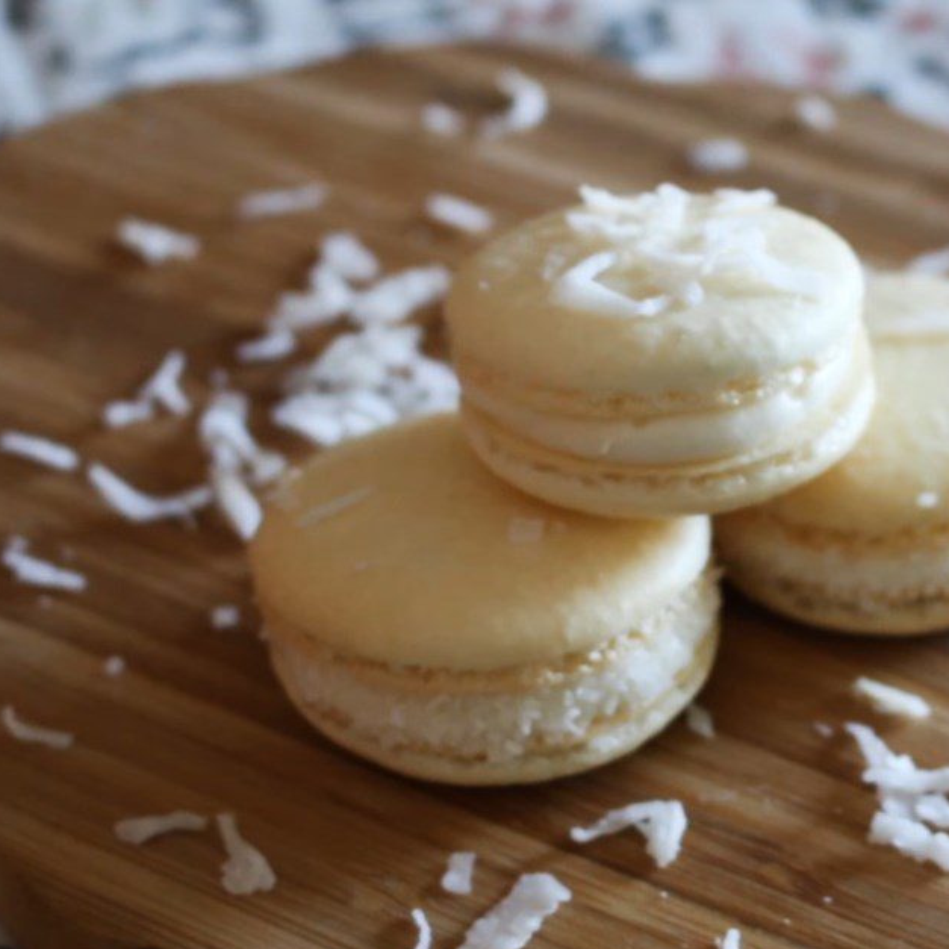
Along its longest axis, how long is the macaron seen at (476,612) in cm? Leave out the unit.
4.5

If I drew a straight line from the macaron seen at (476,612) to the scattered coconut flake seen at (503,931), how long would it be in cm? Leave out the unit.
3.0

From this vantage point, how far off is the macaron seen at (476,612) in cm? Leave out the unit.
26.8

